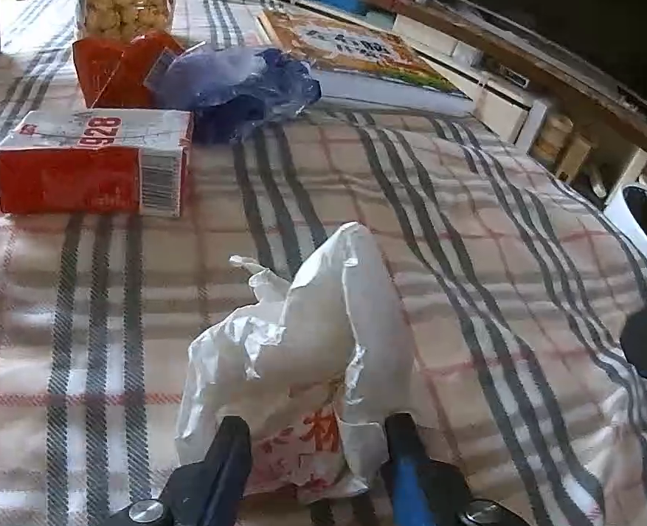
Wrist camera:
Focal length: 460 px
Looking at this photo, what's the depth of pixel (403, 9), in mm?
Pixel (403, 9) sits about 1378 mm away.

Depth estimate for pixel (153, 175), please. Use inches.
It's 6.7 in away.

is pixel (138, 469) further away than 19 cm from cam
no

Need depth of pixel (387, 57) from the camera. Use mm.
Looks like 387 mm.

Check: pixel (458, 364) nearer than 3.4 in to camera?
no

